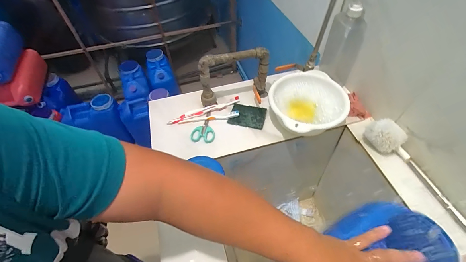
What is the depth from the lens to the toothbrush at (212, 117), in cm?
65.8
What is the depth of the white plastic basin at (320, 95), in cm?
62.6
